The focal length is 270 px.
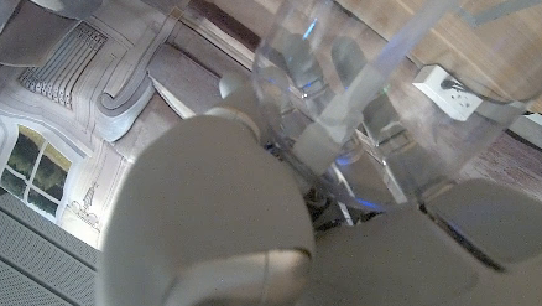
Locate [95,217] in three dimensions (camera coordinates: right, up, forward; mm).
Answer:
(-447, -152, 715)

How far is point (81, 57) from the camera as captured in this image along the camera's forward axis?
631mm

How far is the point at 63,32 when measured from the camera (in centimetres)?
66.5

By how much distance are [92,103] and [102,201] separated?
0.22 m

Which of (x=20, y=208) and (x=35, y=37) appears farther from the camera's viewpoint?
(x=20, y=208)

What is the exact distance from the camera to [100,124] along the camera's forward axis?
0.64m

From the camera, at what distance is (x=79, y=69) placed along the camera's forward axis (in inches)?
24.61

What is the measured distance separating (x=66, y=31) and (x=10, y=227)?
1.25m

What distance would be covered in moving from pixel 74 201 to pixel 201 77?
0.45m

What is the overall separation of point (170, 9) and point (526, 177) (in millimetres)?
862

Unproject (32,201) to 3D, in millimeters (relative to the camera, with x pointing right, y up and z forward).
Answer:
(-628, -118, 745)

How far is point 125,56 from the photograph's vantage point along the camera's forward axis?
2.032 feet

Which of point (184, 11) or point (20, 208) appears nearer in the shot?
point (184, 11)

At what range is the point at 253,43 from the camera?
61.6 cm

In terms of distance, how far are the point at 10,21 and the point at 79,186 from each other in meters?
0.39

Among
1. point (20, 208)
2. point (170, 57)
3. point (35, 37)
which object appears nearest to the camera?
point (170, 57)

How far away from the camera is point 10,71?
0.66 meters

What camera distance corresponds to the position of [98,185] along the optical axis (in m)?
0.69

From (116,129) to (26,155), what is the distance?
11.66 inches

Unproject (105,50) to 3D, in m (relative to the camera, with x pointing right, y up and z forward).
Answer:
(-0.365, 0.208, 0.628)

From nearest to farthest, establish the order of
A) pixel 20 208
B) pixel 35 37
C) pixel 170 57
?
pixel 170 57, pixel 35 37, pixel 20 208

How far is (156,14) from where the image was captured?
2.068ft
